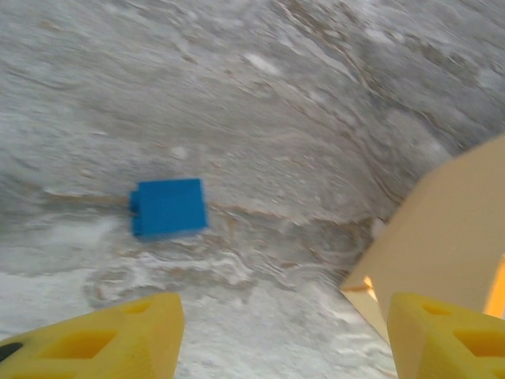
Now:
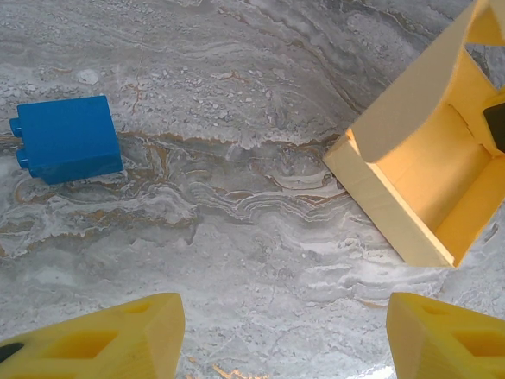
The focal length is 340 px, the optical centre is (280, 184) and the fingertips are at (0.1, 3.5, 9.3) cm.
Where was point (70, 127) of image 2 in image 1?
[173, 203]
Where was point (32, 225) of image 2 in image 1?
[125, 275]
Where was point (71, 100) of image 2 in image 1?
[175, 180]
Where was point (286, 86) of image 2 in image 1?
[332, 171]
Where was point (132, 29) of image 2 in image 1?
[216, 114]
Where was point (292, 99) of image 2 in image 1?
[336, 183]
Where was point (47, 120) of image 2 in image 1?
[158, 196]
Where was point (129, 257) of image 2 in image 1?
[196, 311]
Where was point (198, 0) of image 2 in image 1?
[269, 92]
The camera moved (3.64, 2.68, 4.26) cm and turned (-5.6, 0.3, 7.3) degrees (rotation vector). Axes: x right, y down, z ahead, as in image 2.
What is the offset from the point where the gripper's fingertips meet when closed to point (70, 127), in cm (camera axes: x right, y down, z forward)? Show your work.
Same point in image 1: (173, 203)
Lens distortion: small
Without the rotation = (173, 203) rotated by (5.6, -0.3, -7.3) degrees = (172, 183)
Disparity in x = 172 − 70 = 102 px
Pixels from centre = 172 − 280 = -108 px
Depth = (focal length × move right − pixels from centre × move ahead) ÷ disparity = (340 × 3.64 − (-108) × 4.26) ÷ 102 = (1237.6 − (-460.08)) ÷ 102 = 1697.68 ÷ 102 = 16.6 cm
Right of the camera = (x − centre x) × depth ÷ focal length = (70 − 280) × 16.6 ÷ 340 = -10.3 cm
Down from the camera = (y − centre y) × depth ÷ focal length = (127 − 184) × 16.6 ÷ 340 = -2.8 cm
Offset = (right, down, depth) − fingertips = (-10.3, -2.8, 16.6) − (0.1, 3.5, 9.3) = (-10.4, -6.3, 7.3) cm
Is that point where the fingertips would close? no
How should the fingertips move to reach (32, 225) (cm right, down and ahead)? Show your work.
Same point in image 1: (125, 275)
Lens distortion: small
Without the rotation = (125, 275) rotated by (5.6, -0.3, -7.3) degrees = (137, 259)
Disparity in x = 137 − 32 = 105 px
Pixels from centre = 137 − 280 = -143 px
Depth = (focal length × move right − pixels from centre × move ahead) ÷ disparity = (340 × 3.64 − (-143) × 4.26) ÷ 105 = (1237.6 − (-609.18)) ÷ 105 = 1846.78 ÷ 105 = 17.6 cm
Right of the camera ≈ -13.0 cm
Down from the camera ≈ 2.2 cm
Offset = (right, down, depth) − fingertips = (-13.0, 2.2, 17.6) − (0.1, 3.5, 9.3) = (-13.1, -1.3, 8.3) cm
Is that point where the fingertips would close? no
